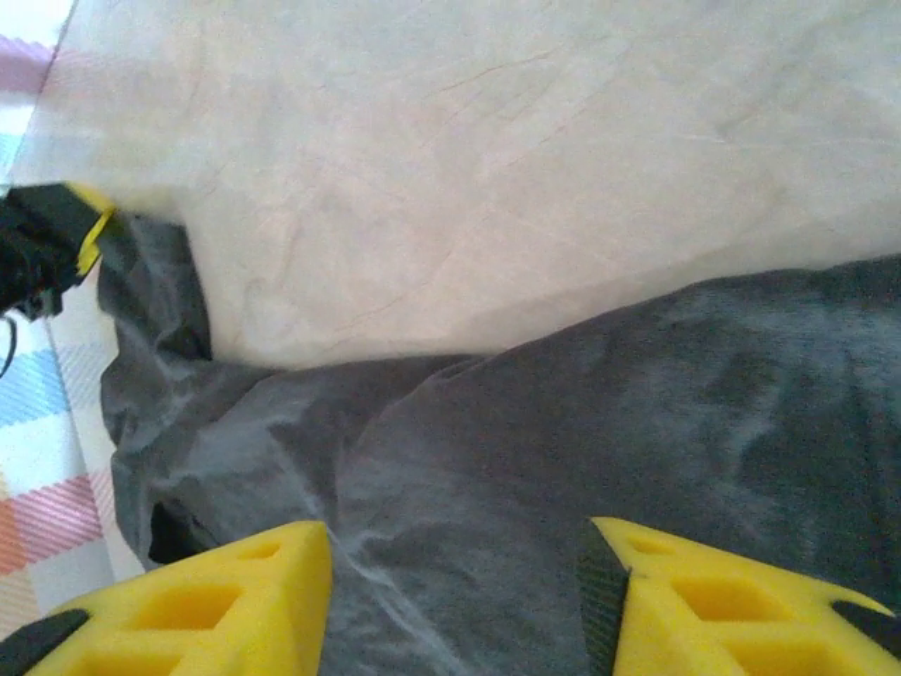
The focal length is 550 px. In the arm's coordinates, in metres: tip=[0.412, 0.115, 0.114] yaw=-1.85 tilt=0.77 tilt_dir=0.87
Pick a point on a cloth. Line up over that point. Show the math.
Cloth: pixel (724, 411)
Spot straight below the gripper: (673, 410)
Error right in the image ≈ 0.015 m
Error up in the image ≈ 0.002 m
Image right, in the arm's axes = (cos(yaw), sin(yaw)) = (cos(-1.85), sin(-1.85)) = (-0.276, -0.961)
Image up, in the arm's axes = (-sin(yaw), cos(yaw)) = (0.961, -0.276)
Move = error right · image right + error up · image up = 0.015 · (-0.276, -0.961) + 0.002 · (0.961, -0.276) = (-0.002, -0.015) m
Target = tip + move = (0.412, 0.115) + (-0.002, -0.015) = (0.410, 0.100) m
Length of the move = √((-0.002)² + (-0.015)²) = 0.015 m
Lined up to begin with (within 0.02 m)? 0.015 < 0.02, so yes
